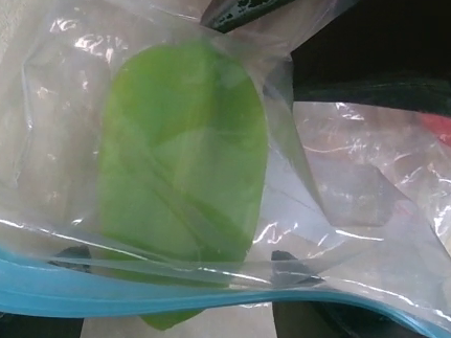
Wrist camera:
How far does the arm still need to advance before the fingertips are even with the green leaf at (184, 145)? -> Estimated 23 millimetres.
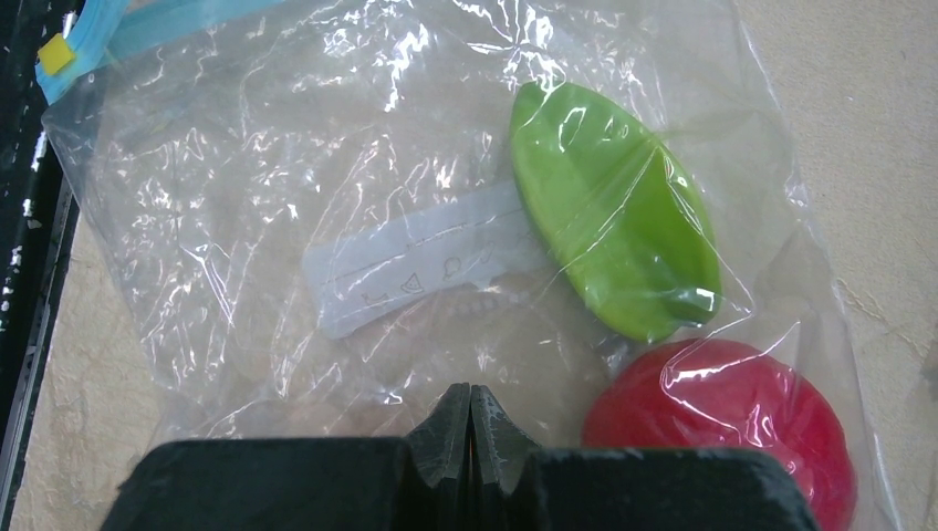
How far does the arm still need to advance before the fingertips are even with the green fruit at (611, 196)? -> Estimated 34 millimetres.
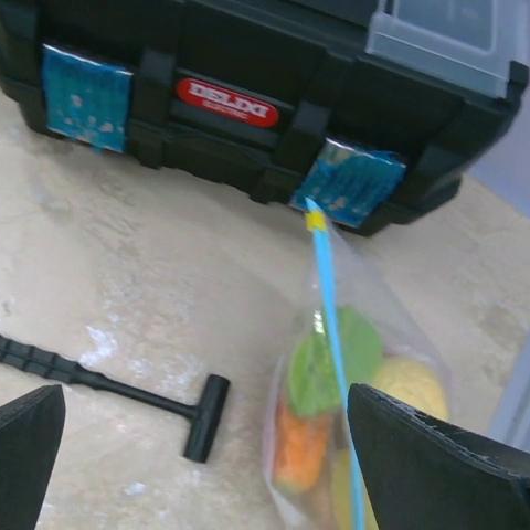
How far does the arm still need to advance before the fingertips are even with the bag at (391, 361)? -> Estimated 120 millimetres.
